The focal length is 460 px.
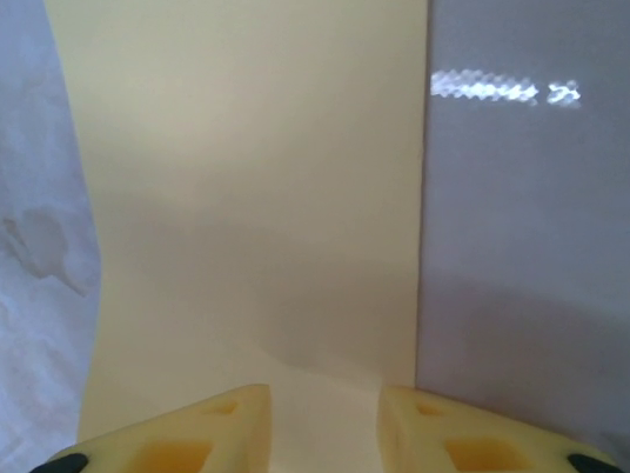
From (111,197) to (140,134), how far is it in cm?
2.3

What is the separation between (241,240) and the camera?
0.100 meters

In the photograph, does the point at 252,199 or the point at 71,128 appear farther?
the point at 71,128

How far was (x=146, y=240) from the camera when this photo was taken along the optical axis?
0.391 feet

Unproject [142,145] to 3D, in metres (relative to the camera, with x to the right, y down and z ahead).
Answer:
(-0.040, -0.021, 0.108)

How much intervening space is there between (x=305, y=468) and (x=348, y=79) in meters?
0.091

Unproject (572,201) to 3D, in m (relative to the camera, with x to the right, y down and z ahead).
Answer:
(0.036, -0.005, 0.063)

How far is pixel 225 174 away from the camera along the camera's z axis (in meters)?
0.097

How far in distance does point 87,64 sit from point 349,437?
0.346ft

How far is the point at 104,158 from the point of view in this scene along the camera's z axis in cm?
11.8

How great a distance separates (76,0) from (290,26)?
0.060 meters

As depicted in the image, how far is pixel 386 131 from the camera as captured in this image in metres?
0.075

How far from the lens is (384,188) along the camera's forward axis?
0.256ft

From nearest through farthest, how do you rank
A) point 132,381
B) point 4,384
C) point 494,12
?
point 494,12 → point 132,381 → point 4,384

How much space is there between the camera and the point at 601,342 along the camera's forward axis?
6.7cm

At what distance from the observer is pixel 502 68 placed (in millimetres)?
63

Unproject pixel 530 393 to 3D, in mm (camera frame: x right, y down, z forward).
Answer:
(36, 26, 75)

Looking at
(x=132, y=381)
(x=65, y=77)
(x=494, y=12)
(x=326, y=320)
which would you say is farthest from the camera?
(x=132, y=381)

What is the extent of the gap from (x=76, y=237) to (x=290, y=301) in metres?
0.077

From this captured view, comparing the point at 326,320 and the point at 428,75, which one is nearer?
the point at 428,75

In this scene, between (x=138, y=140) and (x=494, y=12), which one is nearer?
(x=494, y=12)

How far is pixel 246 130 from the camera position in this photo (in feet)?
0.296

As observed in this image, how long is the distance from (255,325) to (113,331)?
0.200 feet
